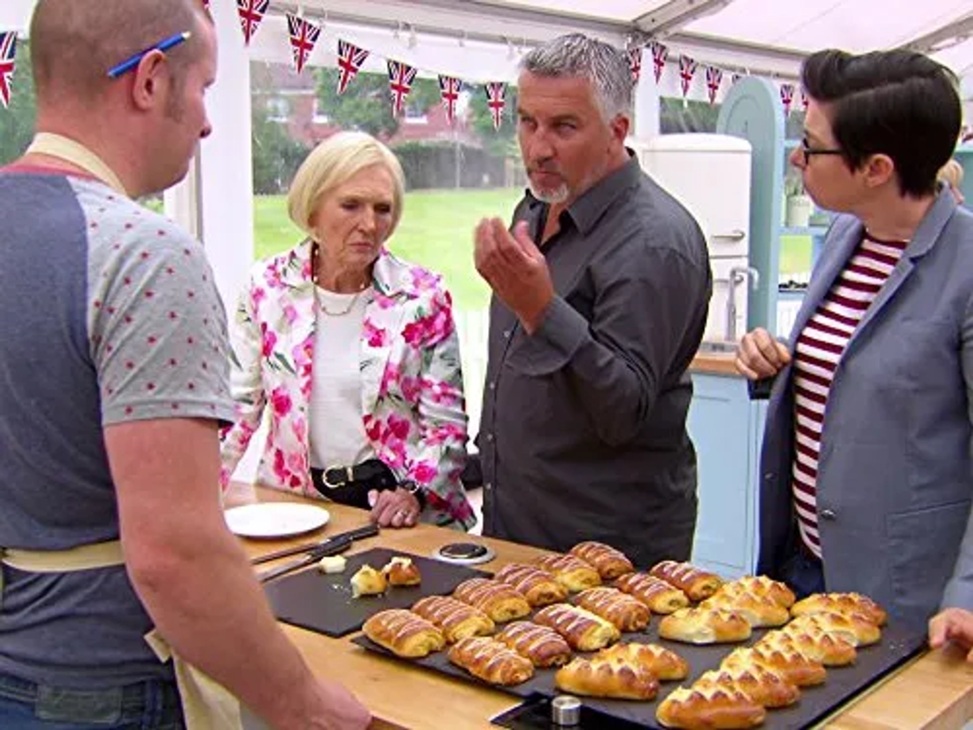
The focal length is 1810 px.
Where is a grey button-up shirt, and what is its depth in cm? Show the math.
Pixel: (601, 379)
Edges: (566, 549), (633, 158)
Size in pixels = sqrt((633 - 566)**2 + (549 - 158)**2) = 397 px
Physical size ~ 75.7 cm
Distance = focal length * physical size / size in pixels = 1810 * 75.7 / 397 = 345.1 cm
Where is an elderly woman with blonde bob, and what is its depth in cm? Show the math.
Pixel: (350, 352)
Edges: (321, 144), (379, 523)
Size in pixels = sqrt((379 - 321)**2 + (523 - 144)**2) = 383 px
Physical size ~ 77.4 cm
Distance = focal length * physical size / size in pixels = 1810 * 77.4 / 383 = 365.8 cm
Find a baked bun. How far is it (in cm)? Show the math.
Pixel: (753, 684)
Edges: (703, 674), (800, 695)
Size in pixels = sqrt((800 - 703)**2 + (695 - 674)**2) = 99 px
Physical size ~ 14.4 cm
Distance = focal length * physical size / size in pixels = 1810 * 14.4 / 99 = 263.3 cm
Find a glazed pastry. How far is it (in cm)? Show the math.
Pixel: (778, 664)
Edges: (727, 655), (826, 673)
Size in pixels = sqrt((826 - 727)**2 + (673 - 655)**2) = 101 px
Physical size ~ 15.0 cm
Distance = focal length * physical size / size in pixels = 1810 * 15.0 / 101 = 268.8 cm
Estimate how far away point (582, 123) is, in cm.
349.3
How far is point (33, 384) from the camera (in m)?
2.387
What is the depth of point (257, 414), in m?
3.741
